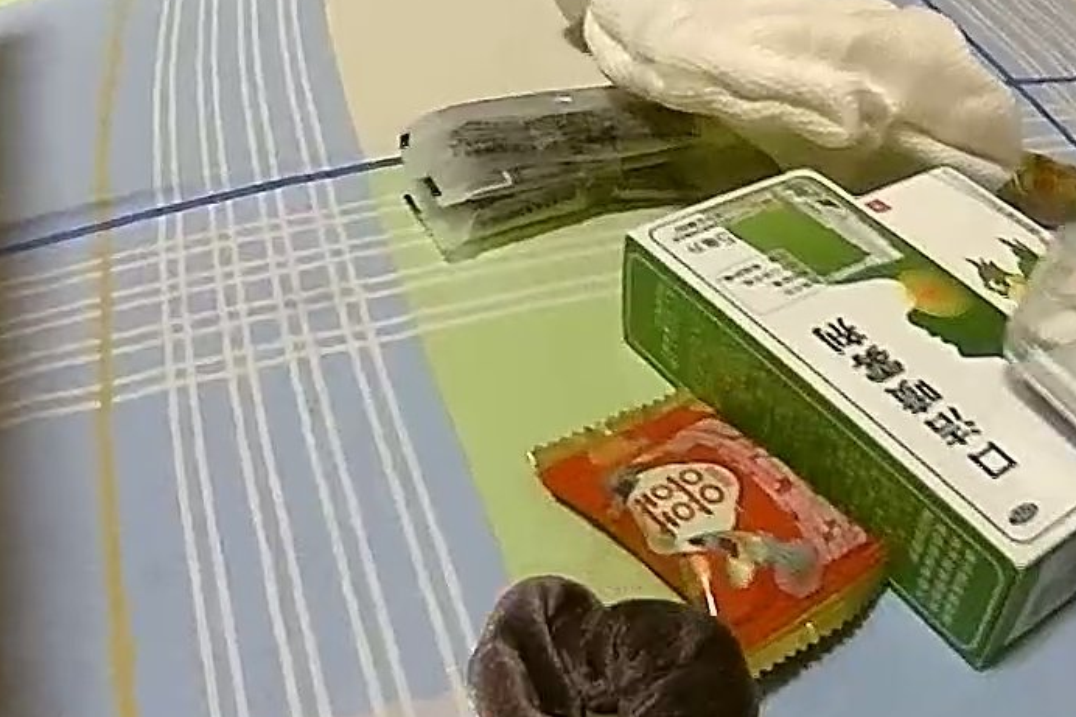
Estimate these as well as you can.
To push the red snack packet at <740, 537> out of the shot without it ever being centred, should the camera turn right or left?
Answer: left
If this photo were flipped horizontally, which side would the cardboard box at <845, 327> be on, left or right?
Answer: left
